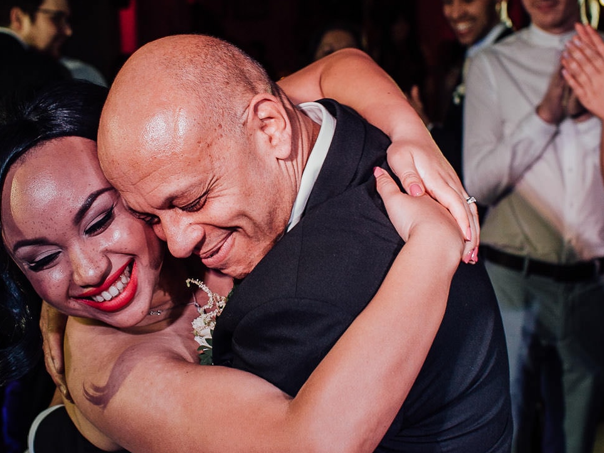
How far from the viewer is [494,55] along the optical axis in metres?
3.00

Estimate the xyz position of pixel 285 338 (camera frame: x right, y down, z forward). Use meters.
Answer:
(-0.02, 0.14, 1.20)

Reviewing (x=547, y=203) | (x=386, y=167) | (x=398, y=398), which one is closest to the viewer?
(x=398, y=398)

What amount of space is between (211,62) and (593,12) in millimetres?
2767

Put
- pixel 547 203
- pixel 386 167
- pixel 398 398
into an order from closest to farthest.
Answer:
pixel 398 398, pixel 386 167, pixel 547 203

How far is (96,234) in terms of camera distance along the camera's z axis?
1.42 meters

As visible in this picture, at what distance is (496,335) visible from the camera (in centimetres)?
140

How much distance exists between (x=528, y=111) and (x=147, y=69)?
1.85m

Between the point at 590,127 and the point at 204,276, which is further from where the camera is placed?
the point at 590,127

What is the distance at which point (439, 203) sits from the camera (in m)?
1.27

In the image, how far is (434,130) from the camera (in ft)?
11.7

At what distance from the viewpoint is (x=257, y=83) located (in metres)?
1.25

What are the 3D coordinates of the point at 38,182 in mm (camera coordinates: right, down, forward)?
(-383, -63, 1399)

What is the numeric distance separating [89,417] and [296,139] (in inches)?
20.3

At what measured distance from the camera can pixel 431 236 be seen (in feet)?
3.92

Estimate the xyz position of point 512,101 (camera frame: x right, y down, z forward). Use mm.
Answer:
(616, -368, 2937)

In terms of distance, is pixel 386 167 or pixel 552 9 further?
pixel 552 9

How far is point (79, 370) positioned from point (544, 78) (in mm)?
1908

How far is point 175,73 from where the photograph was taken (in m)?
1.17

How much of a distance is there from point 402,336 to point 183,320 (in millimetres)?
540

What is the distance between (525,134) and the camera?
277cm

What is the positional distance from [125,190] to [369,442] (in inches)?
17.1

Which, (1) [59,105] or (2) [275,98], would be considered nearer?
(2) [275,98]
